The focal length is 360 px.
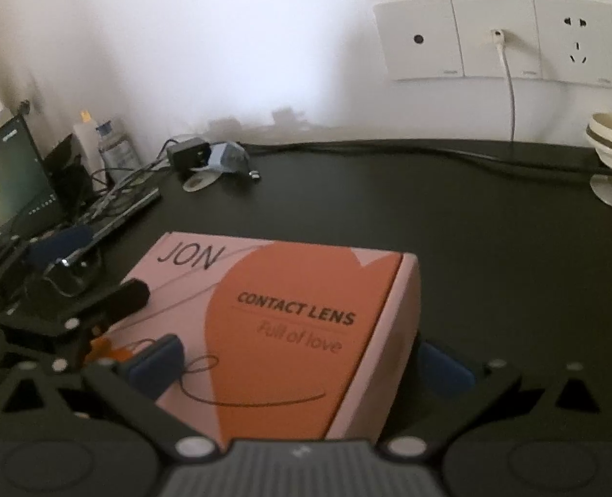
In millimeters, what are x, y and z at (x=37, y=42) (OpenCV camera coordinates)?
(-660, -518, 588)

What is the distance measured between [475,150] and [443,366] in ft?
0.947

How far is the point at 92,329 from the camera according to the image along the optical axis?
0.150 m

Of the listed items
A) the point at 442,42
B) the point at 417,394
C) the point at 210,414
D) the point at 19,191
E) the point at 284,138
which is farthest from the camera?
the point at 19,191

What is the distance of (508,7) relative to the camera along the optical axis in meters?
0.245

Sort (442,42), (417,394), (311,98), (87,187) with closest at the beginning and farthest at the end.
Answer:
(417,394), (442,42), (311,98), (87,187)

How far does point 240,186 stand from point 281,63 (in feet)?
0.558

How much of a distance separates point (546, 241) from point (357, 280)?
6.15 inches

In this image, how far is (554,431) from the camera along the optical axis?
50 millimetres

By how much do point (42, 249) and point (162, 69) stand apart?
0.420m

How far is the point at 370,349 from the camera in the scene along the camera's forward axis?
12.8 centimetres

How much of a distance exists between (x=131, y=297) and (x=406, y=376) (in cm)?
15.1

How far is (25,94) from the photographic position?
75.3 cm

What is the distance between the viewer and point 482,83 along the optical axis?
1.029 ft

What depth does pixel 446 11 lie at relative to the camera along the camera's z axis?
281 millimetres

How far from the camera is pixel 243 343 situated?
5.77 inches

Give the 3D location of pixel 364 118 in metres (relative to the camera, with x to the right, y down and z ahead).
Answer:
(0.071, -0.159, 0.414)

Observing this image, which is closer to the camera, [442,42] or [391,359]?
[391,359]

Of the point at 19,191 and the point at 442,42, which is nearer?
the point at 442,42

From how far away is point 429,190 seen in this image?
29.8 cm

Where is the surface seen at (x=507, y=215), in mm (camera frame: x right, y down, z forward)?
(154, -26, 243)

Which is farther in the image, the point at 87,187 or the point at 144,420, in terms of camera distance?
the point at 87,187

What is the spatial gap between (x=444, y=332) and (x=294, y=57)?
36.7 centimetres
